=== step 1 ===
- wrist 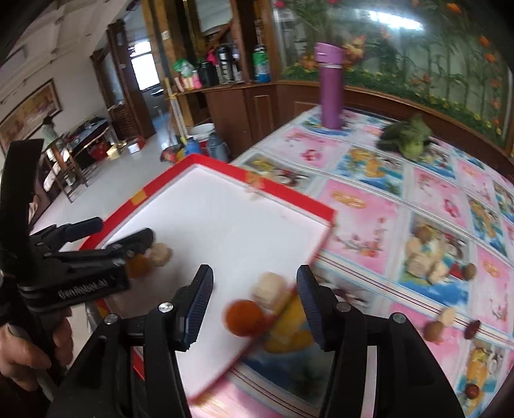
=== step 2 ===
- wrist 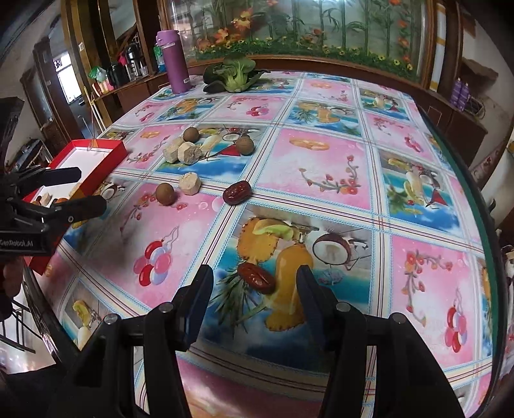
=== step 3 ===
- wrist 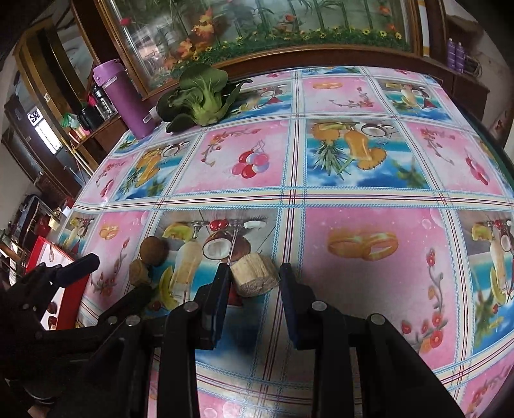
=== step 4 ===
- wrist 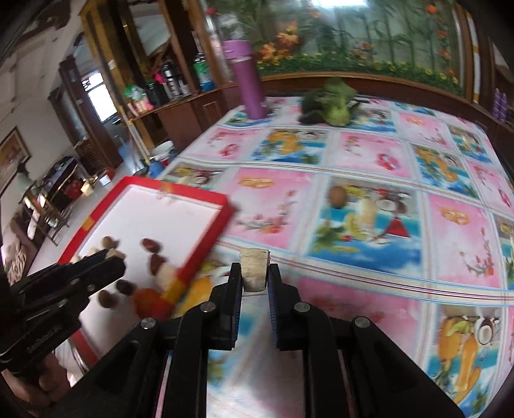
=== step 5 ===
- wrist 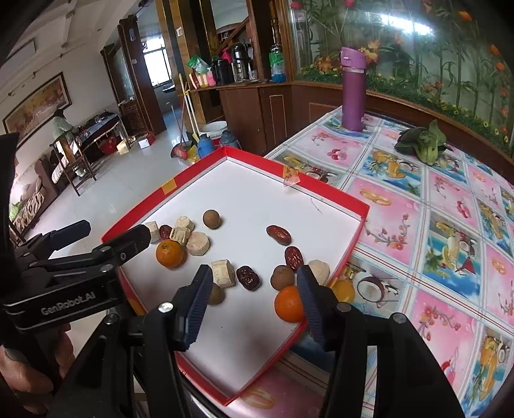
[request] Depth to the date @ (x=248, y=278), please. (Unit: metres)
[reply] It's roughly 0.182 metres from the lens.
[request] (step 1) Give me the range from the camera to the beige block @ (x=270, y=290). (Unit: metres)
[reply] 0.165 metres, roughly.
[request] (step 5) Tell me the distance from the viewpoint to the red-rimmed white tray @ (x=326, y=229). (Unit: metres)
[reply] I'd estimate 0.232 metres.
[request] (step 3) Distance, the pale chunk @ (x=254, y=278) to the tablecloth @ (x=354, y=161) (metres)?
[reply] The distance is about 0.144 metres.
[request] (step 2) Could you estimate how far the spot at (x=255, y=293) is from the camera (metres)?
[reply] Maybe 0.137 metres.
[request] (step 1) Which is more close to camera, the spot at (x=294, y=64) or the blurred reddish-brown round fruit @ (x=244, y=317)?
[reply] The blurred reddish-brown round fruit @ (x=244, y=317), it seems.
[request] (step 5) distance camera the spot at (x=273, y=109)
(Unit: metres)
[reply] That's 1.329 metres.
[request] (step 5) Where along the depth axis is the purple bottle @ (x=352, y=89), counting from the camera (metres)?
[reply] It's 0.362 metres away.
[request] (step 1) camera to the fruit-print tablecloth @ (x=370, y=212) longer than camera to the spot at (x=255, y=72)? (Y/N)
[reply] N
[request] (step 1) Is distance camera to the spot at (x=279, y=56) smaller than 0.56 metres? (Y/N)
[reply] N
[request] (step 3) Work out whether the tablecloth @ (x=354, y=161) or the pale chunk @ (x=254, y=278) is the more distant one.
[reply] The tablecloth sits farther back.
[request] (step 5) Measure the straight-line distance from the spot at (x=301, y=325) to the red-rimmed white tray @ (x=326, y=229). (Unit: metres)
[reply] The distance is about 0.125 metres.
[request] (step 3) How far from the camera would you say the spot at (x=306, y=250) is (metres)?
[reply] Estimated at 0.133 metres.
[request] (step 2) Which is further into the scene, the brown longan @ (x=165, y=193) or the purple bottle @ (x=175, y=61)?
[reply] The purple bottle, by depth.
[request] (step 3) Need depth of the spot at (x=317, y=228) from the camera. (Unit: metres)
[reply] That's 0.141 metres.
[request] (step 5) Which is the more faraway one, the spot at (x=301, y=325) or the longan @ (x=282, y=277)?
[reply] The longan @ (x=282, y=277) is more distant.
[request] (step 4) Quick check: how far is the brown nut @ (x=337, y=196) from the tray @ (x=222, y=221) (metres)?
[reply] They're about 0.135 metres apart.
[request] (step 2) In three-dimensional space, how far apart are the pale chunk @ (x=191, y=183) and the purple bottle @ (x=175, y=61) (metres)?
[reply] Just about 0.487 metres.
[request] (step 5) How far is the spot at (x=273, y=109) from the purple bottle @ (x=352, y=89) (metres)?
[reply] Roughly 1.093 metres.
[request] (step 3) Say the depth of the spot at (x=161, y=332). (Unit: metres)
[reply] It's 0.064 metres away.
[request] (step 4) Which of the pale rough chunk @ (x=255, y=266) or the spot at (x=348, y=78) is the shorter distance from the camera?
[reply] The pale rough chunk @ (x=255, y=266), by the look of it.
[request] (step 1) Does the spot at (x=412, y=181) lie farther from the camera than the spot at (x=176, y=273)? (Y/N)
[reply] Y
